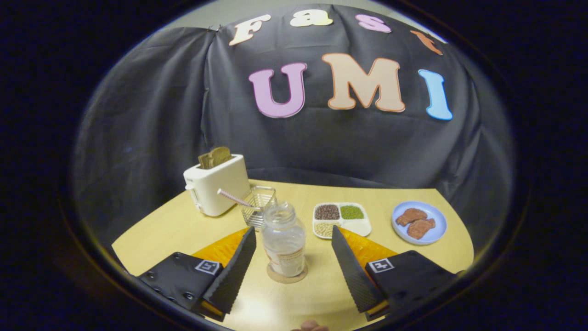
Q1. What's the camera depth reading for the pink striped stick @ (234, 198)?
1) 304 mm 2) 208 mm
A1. 1

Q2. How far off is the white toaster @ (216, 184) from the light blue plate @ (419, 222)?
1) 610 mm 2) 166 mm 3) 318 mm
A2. 1

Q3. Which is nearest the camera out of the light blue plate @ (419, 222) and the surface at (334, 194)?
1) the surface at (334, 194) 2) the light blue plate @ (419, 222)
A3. 2

